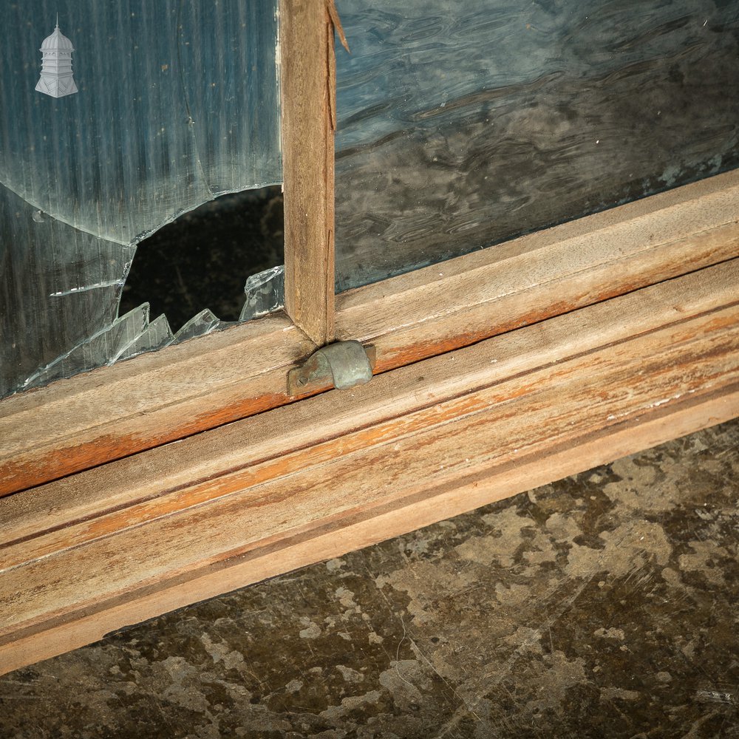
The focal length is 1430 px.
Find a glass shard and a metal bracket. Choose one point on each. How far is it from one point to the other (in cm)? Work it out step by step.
Glass shard: pixel (94, 349), depth ≈ 98.5 cm
Metal bracket: pixel (333, 368), depth ≈ 98.6 cm
Difference across the image ≈ 16.5 cm
Depth difference = 98.6 − 98.5 = 0.1 cm
Total distance = √(difference across the image² + depth difference²) = √(16.5² + 0.1²) = 16.5 cm
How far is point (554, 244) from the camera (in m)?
1.061
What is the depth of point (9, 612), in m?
1.043
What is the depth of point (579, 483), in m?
1.269
